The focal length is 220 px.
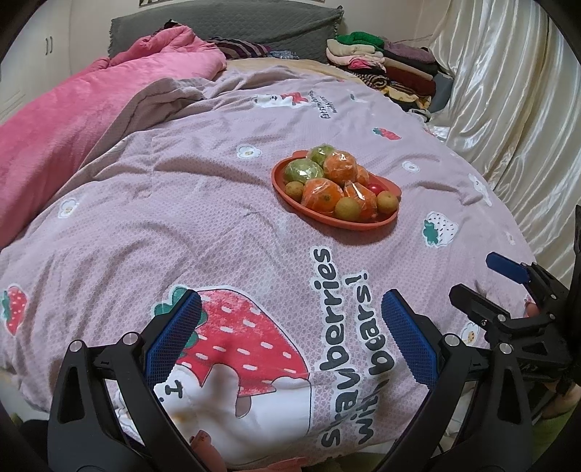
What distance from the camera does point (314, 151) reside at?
0.265 m

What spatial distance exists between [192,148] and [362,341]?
29.0 centimetres

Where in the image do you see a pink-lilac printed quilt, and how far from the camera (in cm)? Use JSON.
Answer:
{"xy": [218, 236], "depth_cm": 19.3}

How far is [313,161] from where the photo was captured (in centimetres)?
25.6

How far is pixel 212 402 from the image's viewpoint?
0.110m

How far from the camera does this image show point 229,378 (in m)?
0.124

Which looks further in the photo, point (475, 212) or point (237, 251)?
point (475, 212)

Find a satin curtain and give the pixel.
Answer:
(508,109)

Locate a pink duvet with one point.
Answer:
(73, 120)

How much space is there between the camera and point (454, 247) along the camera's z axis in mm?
229

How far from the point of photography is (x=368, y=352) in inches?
5.72

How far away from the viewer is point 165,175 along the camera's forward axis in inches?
9.61

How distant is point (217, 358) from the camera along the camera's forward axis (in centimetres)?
12.7

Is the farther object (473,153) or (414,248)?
(473,153)

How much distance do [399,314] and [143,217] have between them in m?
0.223

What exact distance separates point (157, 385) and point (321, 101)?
638 millimetres

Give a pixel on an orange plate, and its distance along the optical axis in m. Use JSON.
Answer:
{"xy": [381, 223], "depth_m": 0.212}

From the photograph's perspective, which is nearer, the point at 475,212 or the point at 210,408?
the point at 210,408

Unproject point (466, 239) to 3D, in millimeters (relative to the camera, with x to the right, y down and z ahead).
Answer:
(248, 11, 244)

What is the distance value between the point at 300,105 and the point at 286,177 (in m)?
0.334

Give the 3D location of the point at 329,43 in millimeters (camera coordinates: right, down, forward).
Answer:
(348, -1658, 1414)
